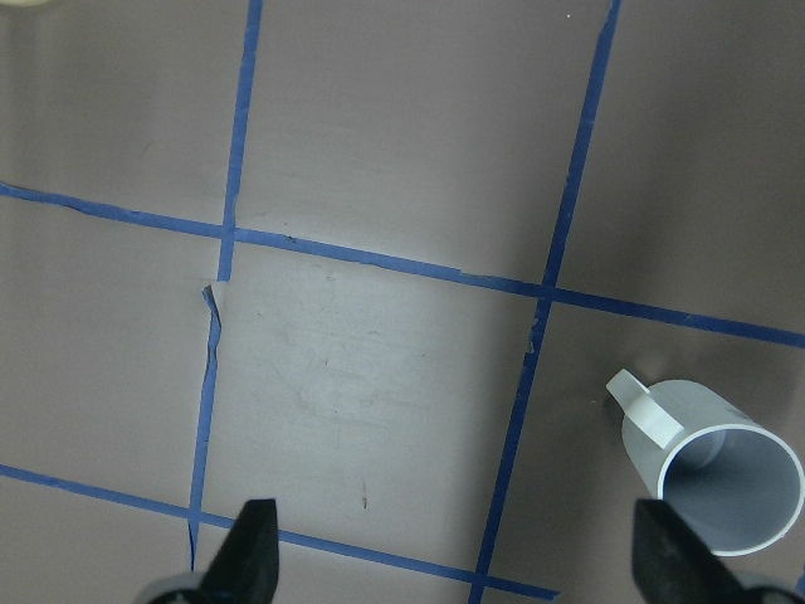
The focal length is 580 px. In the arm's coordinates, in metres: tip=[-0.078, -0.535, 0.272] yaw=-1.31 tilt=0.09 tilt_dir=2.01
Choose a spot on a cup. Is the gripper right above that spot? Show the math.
Cup: pixel (727, 475)
Going straight down, the gripper lands at: (459, 332)
Error right in the image ≈ 0.186 m
Error up in the image ≈ -0.099 m
Image right, in the arm's axes = (cos(yaw), sin(yaw)) = (cos(-1.31), sin(-1.31)) = (0.258, -0.966)
Image up, in the arm's axes = (-sin(yaw), cos(yaw)) = (0.966, 0.258)
Move = error right * image right + error up * image up = 0.186 * (0.258, -0.966) + (-0.099) * (0.966, 0.258) = (-0.048, -0.205) m
New position = tip + move = (-0.078, -0.535) + (-0.048, -0.205) = (-0.126, -0.740) m
Length of the move = sqrt((-0.048)^2 + (-0.205)^2) = 0.211 m
Lined up (within 0.02 m)? 0.211 >= 0.02, so no
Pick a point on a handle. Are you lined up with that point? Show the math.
Handle: pixel (655, 422)
Going straight down, the gripper lands at: (459, 332)
Error right in the image ≈ 0.118 m
Error up in the image ≈ -0.042 m
Image right, in the arm's axes = (cos(yaw), sin(yaw)) = (cos(-1.31), sin(-1.31)) = (0.258, -0.966)
Image up, in the arm's axes = (-sin(yaw), cos(yaw)) = (0.966, 0.258)
Move = error right * image right + error up * image up = 0.118 * (0.258, -0.966) + (-0.042) * (0.966, 0.258) = (-0.010, -0.125) m
New position = tip + move = (-0.078, -0.535) + (-0.010, -0.125) = (-0.088, -0.660) m
Length of the move = sqrt((-0.010)^2 + (-0.125)^2) = 0.125 m
Lined up (within 0.02 m)? 0.125 >= 0.02, so no
